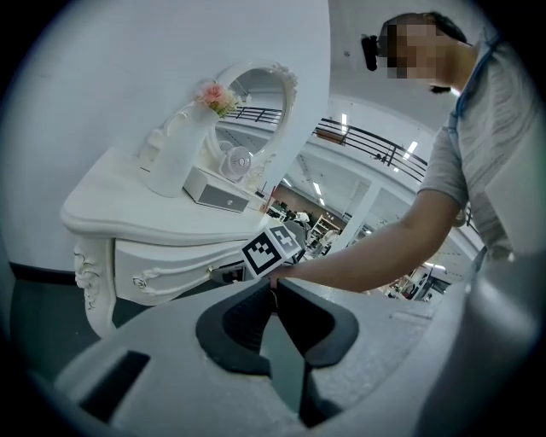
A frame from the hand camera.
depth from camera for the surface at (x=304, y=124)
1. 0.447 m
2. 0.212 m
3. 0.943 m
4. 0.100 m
3
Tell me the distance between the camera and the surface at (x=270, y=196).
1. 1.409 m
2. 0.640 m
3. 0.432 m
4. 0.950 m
4
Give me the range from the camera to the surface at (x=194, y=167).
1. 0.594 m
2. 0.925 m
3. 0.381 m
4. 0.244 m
3
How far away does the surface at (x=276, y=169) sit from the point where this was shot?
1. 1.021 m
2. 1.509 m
1
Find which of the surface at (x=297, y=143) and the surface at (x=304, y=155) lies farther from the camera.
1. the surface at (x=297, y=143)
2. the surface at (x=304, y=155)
2
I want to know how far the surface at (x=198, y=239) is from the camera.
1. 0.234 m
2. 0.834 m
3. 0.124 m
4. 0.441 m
1
